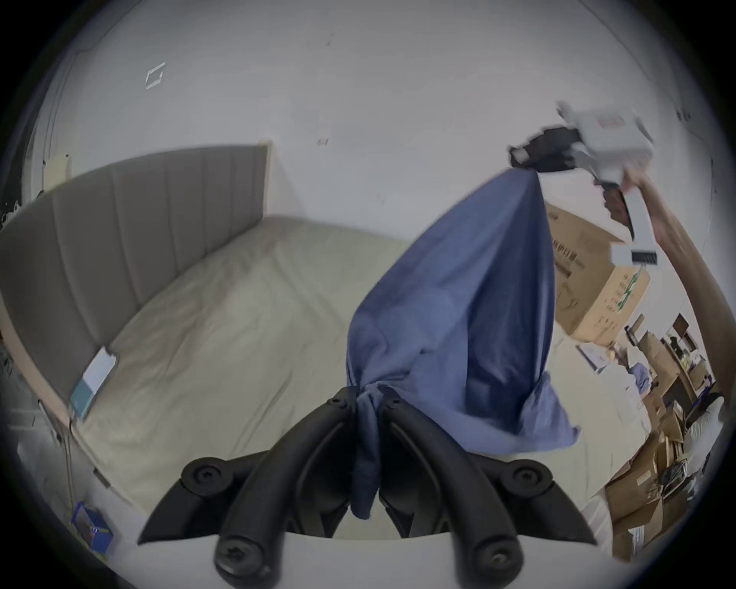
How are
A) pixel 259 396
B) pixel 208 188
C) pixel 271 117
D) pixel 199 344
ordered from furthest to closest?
pixel 271 117, pixel 208 188, pixel 199 344, pixel 259 396

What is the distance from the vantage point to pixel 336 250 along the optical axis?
0.794m

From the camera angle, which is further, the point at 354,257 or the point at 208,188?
the point at 354,257

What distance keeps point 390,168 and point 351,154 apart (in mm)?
194

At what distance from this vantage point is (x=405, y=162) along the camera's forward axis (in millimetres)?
888

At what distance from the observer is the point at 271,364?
0.353m

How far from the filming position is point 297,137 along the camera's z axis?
2.693ft

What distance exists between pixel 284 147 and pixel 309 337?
949 millimetres

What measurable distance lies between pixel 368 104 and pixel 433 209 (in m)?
0.609

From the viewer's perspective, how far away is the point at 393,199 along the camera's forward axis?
992 millimetres

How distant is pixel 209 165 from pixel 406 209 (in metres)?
0.868

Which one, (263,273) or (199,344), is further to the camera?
(263,273)

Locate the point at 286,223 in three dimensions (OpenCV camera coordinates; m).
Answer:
(-0.392, -0.346, 0.963)

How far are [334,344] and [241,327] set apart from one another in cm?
19.8

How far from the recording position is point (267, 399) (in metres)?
0.297

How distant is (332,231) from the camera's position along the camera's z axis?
37.97 inches

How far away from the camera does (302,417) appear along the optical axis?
0.289m

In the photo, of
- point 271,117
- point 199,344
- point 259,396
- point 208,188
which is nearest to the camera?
point 259,396

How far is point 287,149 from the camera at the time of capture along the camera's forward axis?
85.2 cm

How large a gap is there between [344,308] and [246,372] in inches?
10.77

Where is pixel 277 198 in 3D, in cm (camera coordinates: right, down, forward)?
(-46.5, -50.0, 98.7)

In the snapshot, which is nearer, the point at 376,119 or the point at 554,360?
the point at 554,360

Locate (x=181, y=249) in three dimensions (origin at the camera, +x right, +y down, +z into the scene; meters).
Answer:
(-0.534, -0.133, 0.464)
